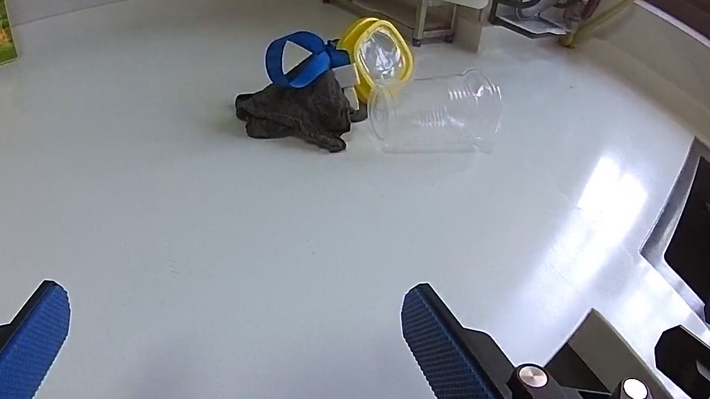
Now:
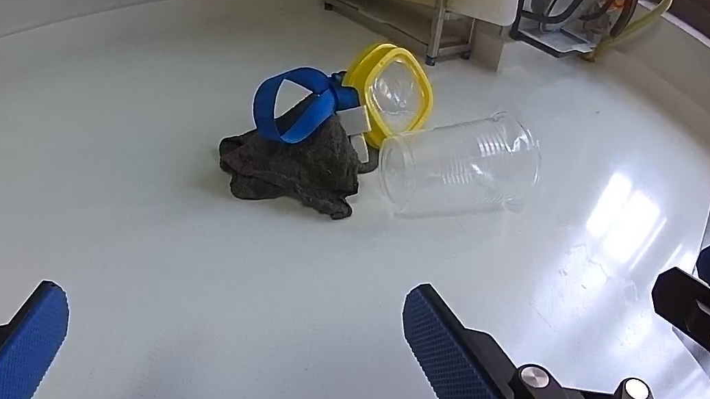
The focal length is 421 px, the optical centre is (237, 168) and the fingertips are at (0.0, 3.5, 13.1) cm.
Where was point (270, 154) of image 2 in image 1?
[279, 100]
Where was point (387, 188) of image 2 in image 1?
[375, 130]
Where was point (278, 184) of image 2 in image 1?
[285, 123]
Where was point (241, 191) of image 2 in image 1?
[255, 131]
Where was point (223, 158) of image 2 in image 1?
[240, 106]
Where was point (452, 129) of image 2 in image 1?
[427, 82]
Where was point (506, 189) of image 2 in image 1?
[474, 130]
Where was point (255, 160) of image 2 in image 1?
[266, 105]
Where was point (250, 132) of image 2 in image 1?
[260, 91]
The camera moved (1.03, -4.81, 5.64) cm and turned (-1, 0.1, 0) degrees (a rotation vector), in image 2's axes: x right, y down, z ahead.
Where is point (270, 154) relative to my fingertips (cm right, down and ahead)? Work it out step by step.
Match in image 1: (279, 100)
Lens distortion: small
Without the rotation = (279, 100) rotated by (1, -0.1, 0) degrees = (278, 92)
Disparity in y = 92 - 154 = -62 px
Pixels from centre = 92 - 168 = -76 px
Depth = (focal length × move down - pixels from centre × move ahead) / disparity = (421 × (-4.81) - (-76) × 5.64) / (-62) = (-2025.01 - (-428.64)) / (-62) = -1596.37 / (-62) = 25.7 cm
Right of the camera = (x - centre x) × depth / focal length = (270 - 237) × 25.7 / 421 = 2.0 cm
Down from the camera = (y - centre y) × depth / focal length = (154 - 168) × 25.7 / 421 = -0.9 cm
From the fingertips = (right, down, depth) - fingertips = (2.0, -0.9, 25.7) - (0.0, 3.5, 13.1) = (2.0, -4.4, 12.6) cm
Between the fingers? no
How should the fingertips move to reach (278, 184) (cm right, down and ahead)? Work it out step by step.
Match in image 1: (285, 123)
Lens distortion: small
Without the rotation = (285, 123) rotated by (1, -0.1, 0) degrees = (284, 116)
Disparity in y = 116 - 184 = -68 px
Pixels from centre = 116 - 168 = -52 px
Depth = (focal length × move down - pixels from centre × move ahead) / disparity = (421 × (-4.81) - (-52) × 5.64) / (-68) = (-2025.01 - (-293.28)) / (-68) = -1731.73 / (-68) = 25.5 cm
Right of the camera = (x - centre x) × depth / focal length = (278 - 237) × 25.5 / 421 = 2.5 cm
Down from the camera = (y - centre y) × depth / focal length = (184 - 168) × 25.5 / 421 = 1.0 cm
From the fingertips = (right, down, depth) - fingertips = (2.5, 1.0, 25.5) - (0.0, 3.5, 13.1) = (2.5, -2.5, 12.4) cm
Between the fingers? no
